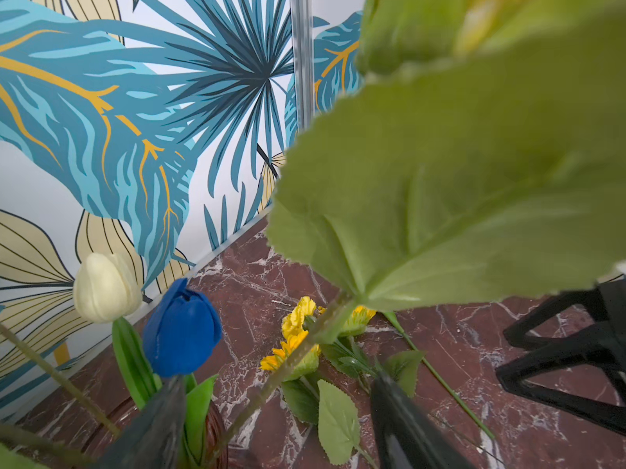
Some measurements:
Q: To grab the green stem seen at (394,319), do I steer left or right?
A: right
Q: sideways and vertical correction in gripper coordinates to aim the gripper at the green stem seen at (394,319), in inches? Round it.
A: right by 7, down by 9
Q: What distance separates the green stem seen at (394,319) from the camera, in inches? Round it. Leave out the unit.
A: 17
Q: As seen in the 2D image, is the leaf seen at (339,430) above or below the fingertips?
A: below
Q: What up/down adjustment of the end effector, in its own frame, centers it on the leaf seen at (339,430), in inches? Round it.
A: down by 10
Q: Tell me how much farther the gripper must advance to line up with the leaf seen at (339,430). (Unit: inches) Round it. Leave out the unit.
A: 5
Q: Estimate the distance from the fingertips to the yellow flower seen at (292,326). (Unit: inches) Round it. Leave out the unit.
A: 12
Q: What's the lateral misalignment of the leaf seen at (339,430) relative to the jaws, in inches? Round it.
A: right by 3
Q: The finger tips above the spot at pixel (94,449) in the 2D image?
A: yes
